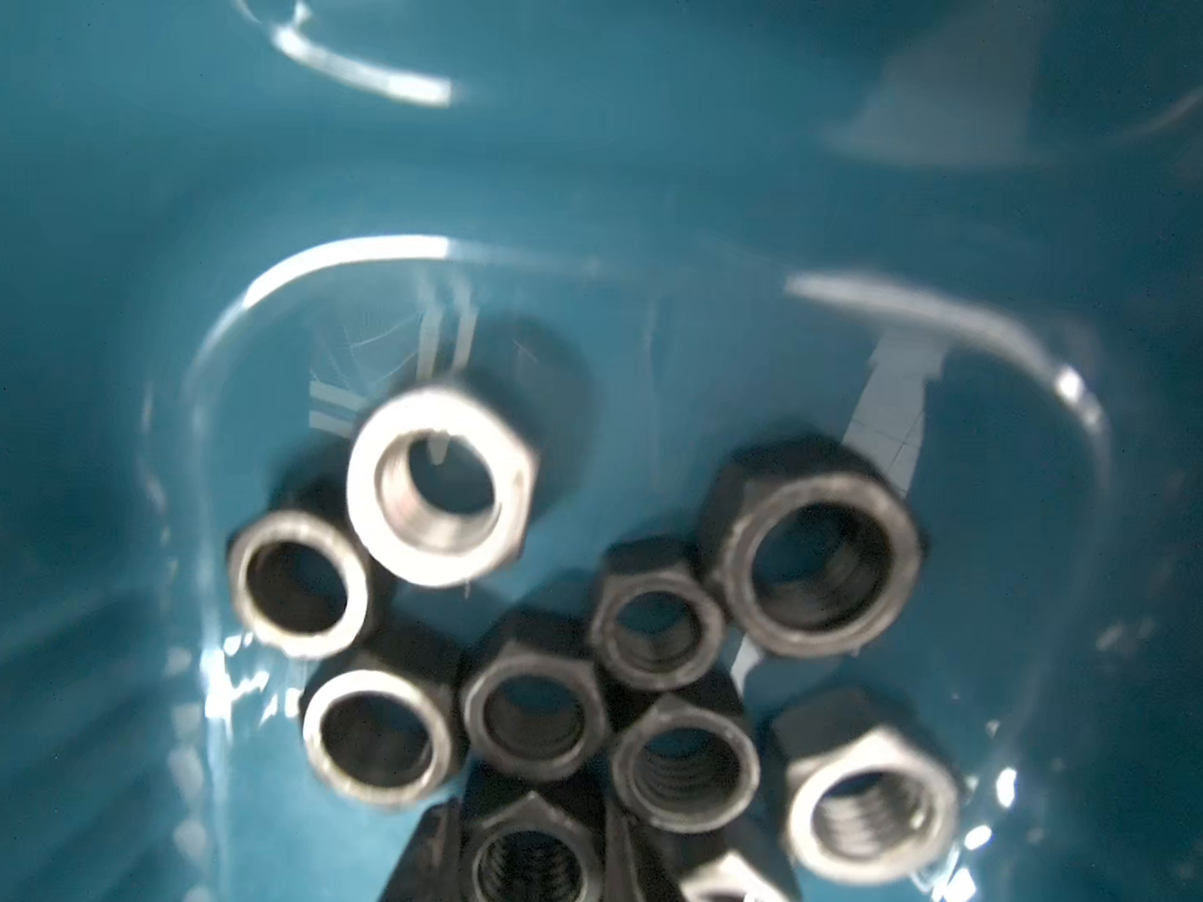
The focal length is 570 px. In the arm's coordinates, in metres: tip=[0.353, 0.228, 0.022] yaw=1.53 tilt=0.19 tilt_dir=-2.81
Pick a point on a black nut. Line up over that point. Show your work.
Black nut: pixel (531, 867)
Spot straight below the gripper: (543, 834)
Gap right in the image ≈ -0.002 m
Gap up in the image ≈ -0.001 m
Image right, in the arm's axes = (cos(yaw), sin(yaw)) = (cos(1.53), sin(1.53)) = (0.041, 0.999)
Image up, in the arm's axes = (-sin(yaw), cos(yaw)) = (-0.999, 0.041)
Move = gap right × image right + gap up × image up = -0.002 × (0.041, 0.999) + (-0.001) × (-0.999, 0.041) = (0.001, -0.002) m
Goal = tip + move = (0.353, 0.228) + (0.001, -0.002) = (0.354, 0.226) m
Length of the move = √(0.001² + (-0.002)²) = 0.002 m
Lined up already (within 0.02 m)? 0.002 < 0.02, so yes
